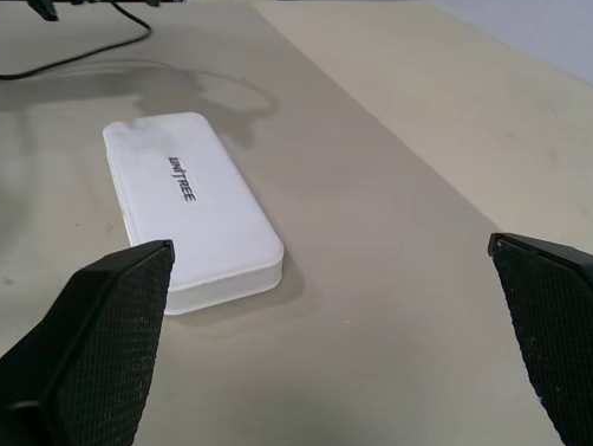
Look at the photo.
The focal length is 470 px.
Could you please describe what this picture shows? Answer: The picture shows a white rectangular case with dark lettering lying on a grey surface, with two black textured gripper fingers in the foreground and a dark cable at the upper left.
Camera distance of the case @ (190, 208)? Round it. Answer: 29cm
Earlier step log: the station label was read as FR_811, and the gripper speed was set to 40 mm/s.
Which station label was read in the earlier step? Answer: The station label was read as FR_811.
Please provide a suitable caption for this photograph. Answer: A white case rests on a grey surface between the dark fingers of a gripper.
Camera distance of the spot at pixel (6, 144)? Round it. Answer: 35cm
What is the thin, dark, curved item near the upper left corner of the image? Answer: It appears to be a black cable.
